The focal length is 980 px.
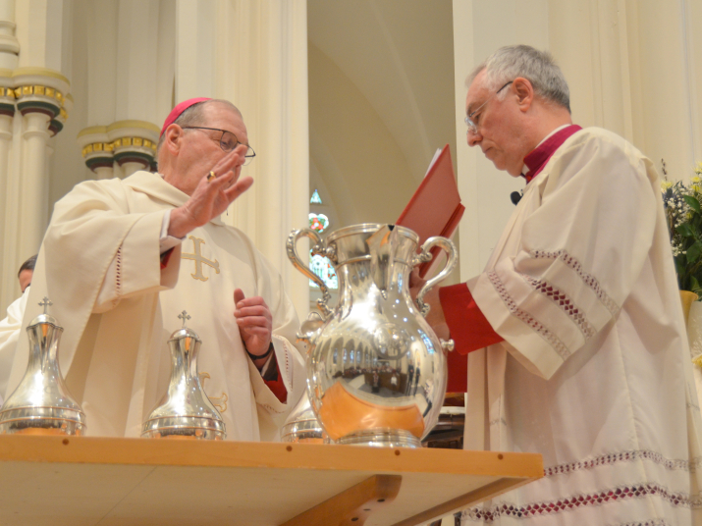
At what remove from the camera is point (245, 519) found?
233 cm

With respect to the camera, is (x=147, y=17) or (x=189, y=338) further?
(x=147, y=17)

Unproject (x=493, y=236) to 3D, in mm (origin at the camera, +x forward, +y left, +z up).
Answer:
(4841, -702, 128)

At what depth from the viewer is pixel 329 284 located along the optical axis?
46.4 feet

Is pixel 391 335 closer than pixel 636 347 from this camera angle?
Yes

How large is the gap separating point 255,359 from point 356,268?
43.2 inches

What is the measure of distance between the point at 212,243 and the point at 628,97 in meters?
2.36

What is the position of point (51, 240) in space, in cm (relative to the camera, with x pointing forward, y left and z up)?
(284, 88, 6)

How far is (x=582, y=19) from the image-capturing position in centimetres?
499

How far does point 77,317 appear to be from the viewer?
2.78 m

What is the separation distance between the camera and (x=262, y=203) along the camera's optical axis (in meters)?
6.32

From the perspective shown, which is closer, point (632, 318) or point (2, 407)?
point (2, 407)

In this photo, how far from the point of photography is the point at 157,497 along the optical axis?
1.92 m

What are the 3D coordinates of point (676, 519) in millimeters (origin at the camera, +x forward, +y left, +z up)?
(2514, -831, -655)

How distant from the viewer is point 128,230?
2.72 metres

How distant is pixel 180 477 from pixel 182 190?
6.23 ft

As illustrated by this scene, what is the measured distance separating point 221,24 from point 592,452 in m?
4.71

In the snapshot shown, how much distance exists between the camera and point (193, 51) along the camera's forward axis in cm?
624

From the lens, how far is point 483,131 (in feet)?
10.4

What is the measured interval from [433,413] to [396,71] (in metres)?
11.3

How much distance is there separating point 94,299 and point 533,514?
1.34 metres

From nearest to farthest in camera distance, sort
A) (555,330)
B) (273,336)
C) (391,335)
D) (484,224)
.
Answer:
(391,335) < (555,330) < (273,336) < (484,224)

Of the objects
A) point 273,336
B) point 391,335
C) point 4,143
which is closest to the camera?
point 391,335
